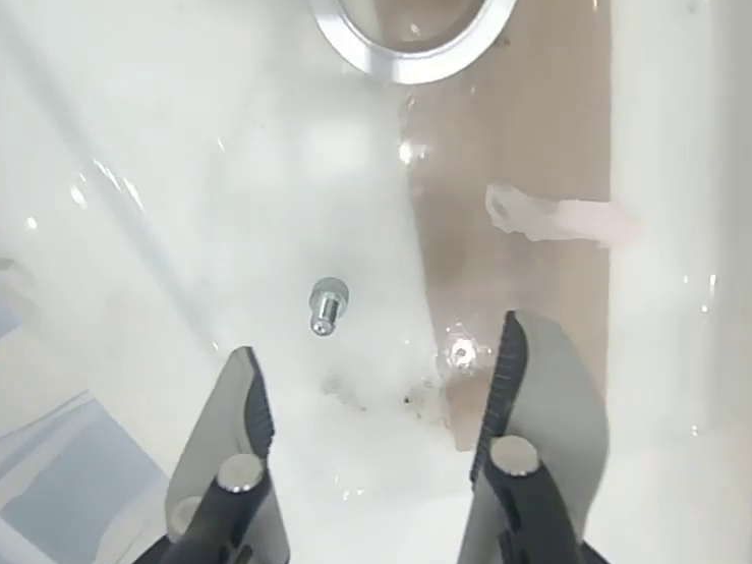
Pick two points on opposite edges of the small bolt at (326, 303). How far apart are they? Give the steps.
Real span: about 2.0 cm
Edges: (313, 331), (339, 279)
Span in the image = sqrt((339 - 313)^2 + (331 - 279)^2) = 58 px
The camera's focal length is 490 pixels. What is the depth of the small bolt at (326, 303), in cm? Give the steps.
Distance from the camera = focal length * real span / span in the image = 490 * 2.0 / 58 = 16.9 cm
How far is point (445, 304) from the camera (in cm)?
17.3
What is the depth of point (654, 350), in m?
0.19
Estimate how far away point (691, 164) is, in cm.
14.8
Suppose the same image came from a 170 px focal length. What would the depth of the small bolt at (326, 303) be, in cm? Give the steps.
Distance from the camera = focal length * real span / span in the image = 170 * 2.0 / 58 = 5.9 cm
